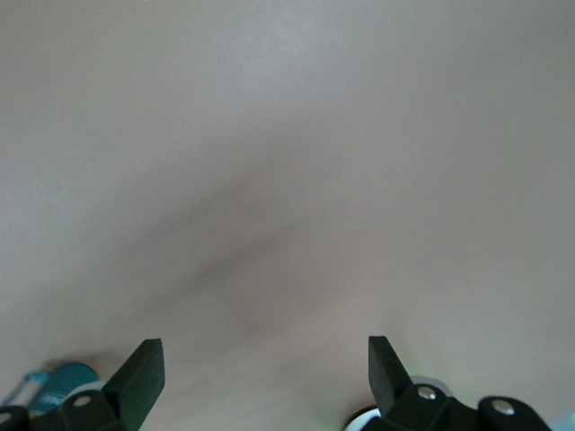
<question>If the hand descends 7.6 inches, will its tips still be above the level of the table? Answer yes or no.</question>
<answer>Yes</answer>
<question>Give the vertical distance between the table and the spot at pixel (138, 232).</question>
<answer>0.0 inches</answer>
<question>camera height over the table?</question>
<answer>18.2 inches</answer>
